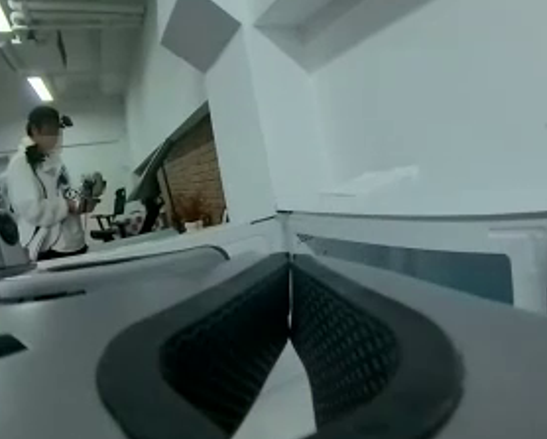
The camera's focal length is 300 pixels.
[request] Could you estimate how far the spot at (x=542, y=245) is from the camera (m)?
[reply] 0.16 metres
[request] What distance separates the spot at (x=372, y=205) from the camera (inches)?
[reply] 12 inches
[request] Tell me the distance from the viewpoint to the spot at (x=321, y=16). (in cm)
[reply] 67 centimetres
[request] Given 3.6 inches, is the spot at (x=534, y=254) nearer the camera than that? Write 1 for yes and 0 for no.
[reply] 0
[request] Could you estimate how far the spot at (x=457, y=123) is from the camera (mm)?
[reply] 483 millimetres
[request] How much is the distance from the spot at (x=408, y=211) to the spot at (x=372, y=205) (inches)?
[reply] 2 inches
